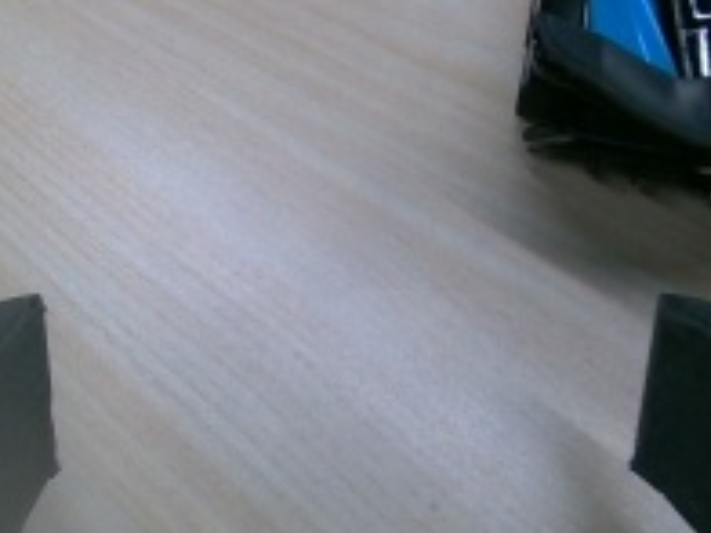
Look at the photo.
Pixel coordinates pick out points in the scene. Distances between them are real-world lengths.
[request] How distant is the point at (x=527, y=436) from the point at (x=237, y=150)? Tell me briefly.
[reply] It's about 3.0 inches.
[request] Please tell me the depth of the point at (x=527, y=436) as seen from the camera. Tell me briefly.
[reply] Its depth is about 5.0 inches.
[request] What distance is the point at (x=117, y=146) from the camera at? Tell me briefly.
[reply] That's 6.1 inches.
[request] Tell me the distance between the camera and the point at (x=237, y=150). Tell me briefly.
[reply] 6.1 inches or so.
[request] How far apart are the point at (x=353, y=531) and the point at (x=117, y=146) in real space, point to point? Tell me briefly.
[reply] My estimate is 3.5 inches.
[request] Estimate how far from the lens the point at (x=487, y=9) is. Tell me briefly.
[reply] 6.6 inches.
